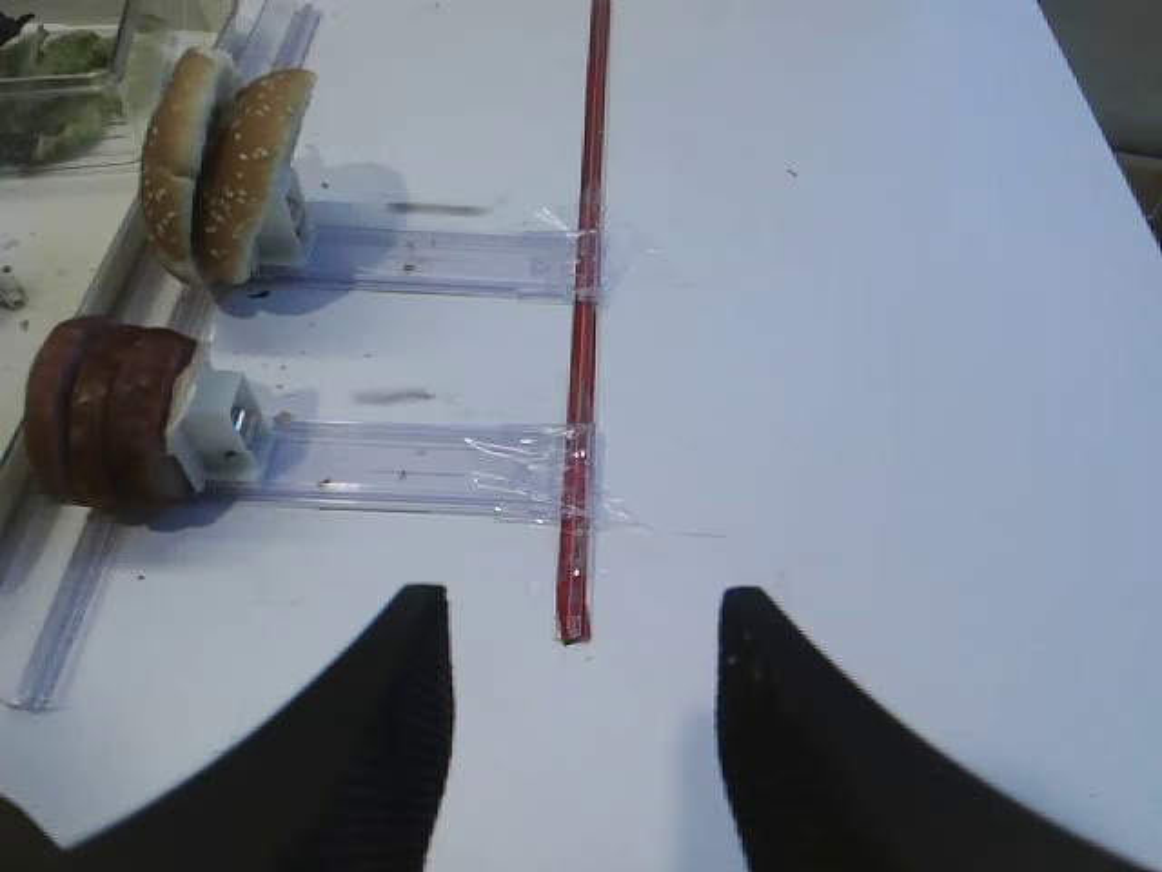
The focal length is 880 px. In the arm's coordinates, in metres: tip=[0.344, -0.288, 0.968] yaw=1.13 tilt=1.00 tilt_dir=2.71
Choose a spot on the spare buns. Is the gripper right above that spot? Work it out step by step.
Spare buns: pixel (216, 164)
Going straight down, the gripper lands at: (583, 833)
Offset right in the image ≈ -0.136 m
Offset up in the image ≈ 0.212 m
Image right, in the arm's axes = (cos(yaw), sin(yaw)) = (cos(1.13), sin(1.13)) = (0.427, 0.904)
Image up, in the arm's axes = (-sin(yaw), cos(yaw)) = (-0.904, 0.427)
Move = offset right * image right + offset up * image up = -0.136 * (0.427, 0.904) + 0.212 * (-0.904, 0.427) = (-0.250, -0.032) m
New position = tip + move = (0.344, -0.288) + (-0.250, -0.032) = (0.094, -0.320) m
Length of the move = sqrt((-0.250)^2 + (-0.032)^2) = 0.252 m
Lined up (within 0.02 m)? 0.252 >= 0.02, so no
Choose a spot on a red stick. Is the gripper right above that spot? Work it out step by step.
Red stick: pixel (587, 326)
Going straight down, the gripper lands at: (583, 833)
Offset right in the image ≈ 0.000 m
Offset up in the image ≈ 0.195 m
Image right, in the arm's axes = (cos(yaw), sin(yaw)) = (cos(1.13), sin(1.13)) = (0.427, 0.904)
Image up, in the arm's axes = (-sin(yaw), cos(yaw)) = (-0.904, 0.427)
Move = offset right * image right + offset up * image up = 0.000 * (0.427, 0.904) + 0.195 * (-0.904, 0.427) = (-0.176, 0.083) m
New position = tip + move = (0.344, -0.288) + (-0.176, 0.083) = (0.168, -0.205) m
Length of the move = sqrt((-0.176)^2 + 0.083^2) = 0.195 m
Lined up (within 0.02 m)? 0.195 >= 0.02, so no
